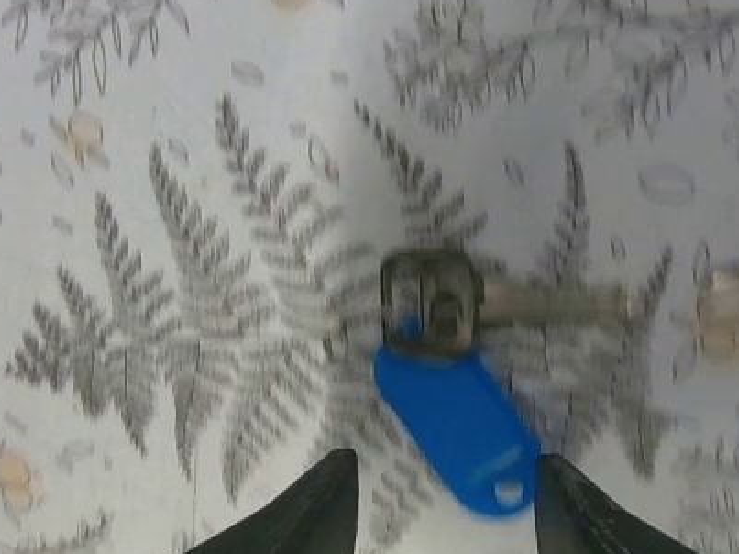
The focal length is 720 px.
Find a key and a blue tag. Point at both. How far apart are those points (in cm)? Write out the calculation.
Key: pixel (464, 301), depth ~ 14.8 cm
Blue tag: pixel (468, 430), depth ~ 15.3 cm
Offset across the image ~ 2.7 cm
Depth offset = 15.3 - 14.8 = 0.5 cm
Total distance = sqrt(offset across the image**2 + depth offset**2) = sqrt(2.7**2 + 0.5**2) = 2.7 cm
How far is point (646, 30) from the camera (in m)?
0.130
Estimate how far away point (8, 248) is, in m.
0.167
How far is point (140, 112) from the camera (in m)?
0.151
